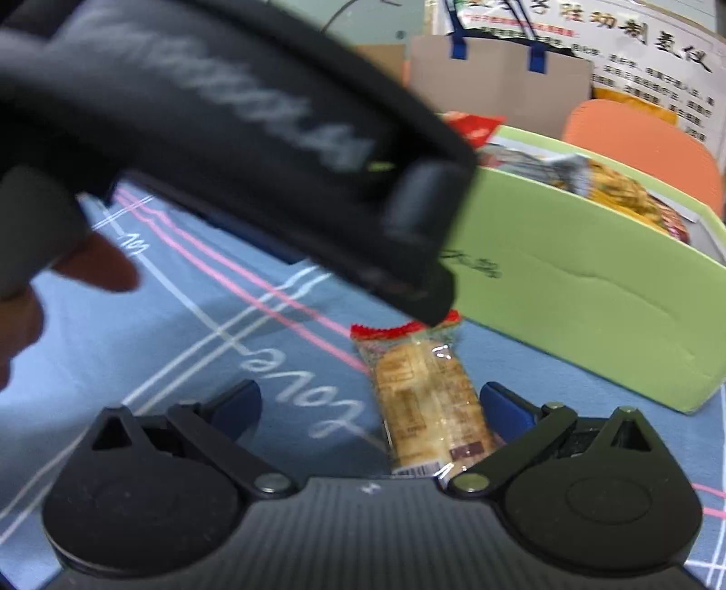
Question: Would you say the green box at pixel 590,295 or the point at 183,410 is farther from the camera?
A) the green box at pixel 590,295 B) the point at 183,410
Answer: A)

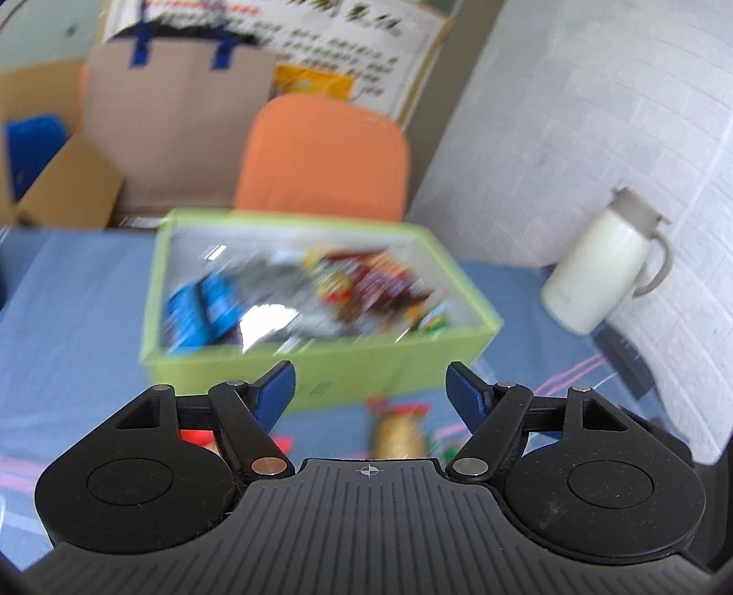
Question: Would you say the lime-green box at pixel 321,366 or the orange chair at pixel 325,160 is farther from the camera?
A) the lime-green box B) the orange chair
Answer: B)

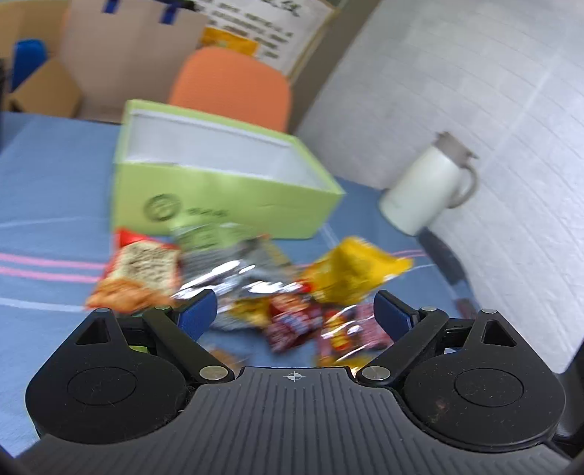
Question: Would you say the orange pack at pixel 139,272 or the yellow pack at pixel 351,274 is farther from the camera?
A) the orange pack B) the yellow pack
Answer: B)

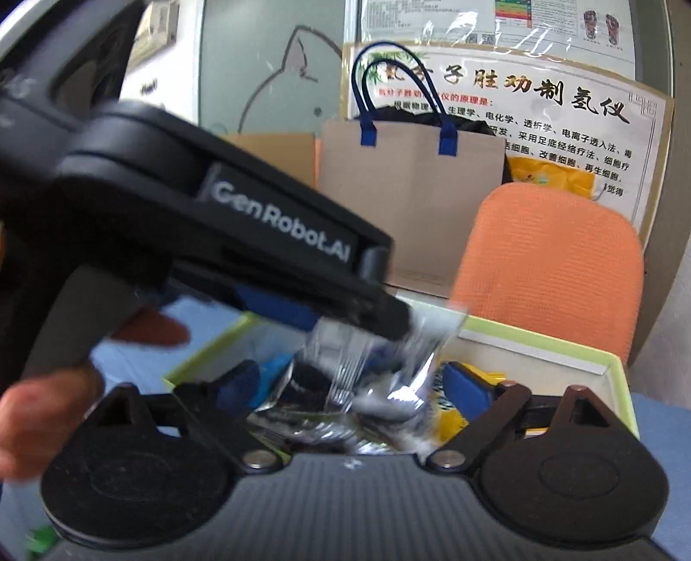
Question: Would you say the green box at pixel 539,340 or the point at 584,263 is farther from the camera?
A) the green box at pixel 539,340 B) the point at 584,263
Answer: B)

